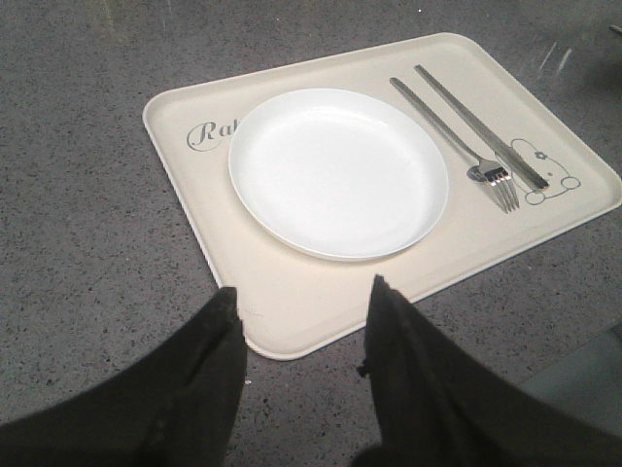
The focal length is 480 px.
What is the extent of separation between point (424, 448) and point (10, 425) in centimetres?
6.2

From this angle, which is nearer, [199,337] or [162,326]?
[199,337]

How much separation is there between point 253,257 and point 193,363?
10.61 inches

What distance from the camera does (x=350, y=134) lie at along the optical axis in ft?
1.428

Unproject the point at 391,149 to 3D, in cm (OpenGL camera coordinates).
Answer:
(7.2, 5.6, -43.1)

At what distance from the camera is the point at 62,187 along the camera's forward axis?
36.6 cm

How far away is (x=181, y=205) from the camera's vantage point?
370 millimetres

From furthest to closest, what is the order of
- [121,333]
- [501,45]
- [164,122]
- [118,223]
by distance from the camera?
[501,45], [164,122], [118,223], [121,333]

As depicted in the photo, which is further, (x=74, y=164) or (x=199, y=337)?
(x=74, y=164)

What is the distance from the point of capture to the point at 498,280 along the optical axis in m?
0.367

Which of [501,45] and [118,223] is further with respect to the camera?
[501,45]

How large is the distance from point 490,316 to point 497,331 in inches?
0.44

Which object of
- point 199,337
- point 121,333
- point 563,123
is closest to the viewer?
point 199,337

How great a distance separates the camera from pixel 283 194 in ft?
1.262

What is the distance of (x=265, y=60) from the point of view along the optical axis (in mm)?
489

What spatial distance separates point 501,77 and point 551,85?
0.184ft

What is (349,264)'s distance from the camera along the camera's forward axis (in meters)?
0.358

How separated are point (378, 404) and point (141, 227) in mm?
284

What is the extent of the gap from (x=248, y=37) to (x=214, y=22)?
0.139 feet

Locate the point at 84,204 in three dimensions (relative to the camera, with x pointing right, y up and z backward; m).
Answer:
(-0.170, 0.005, -0.359)

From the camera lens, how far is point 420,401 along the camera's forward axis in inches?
3.29

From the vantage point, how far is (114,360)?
296 millimetres

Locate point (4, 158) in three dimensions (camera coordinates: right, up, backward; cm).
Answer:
(-24.0, 4.2, -37.5)
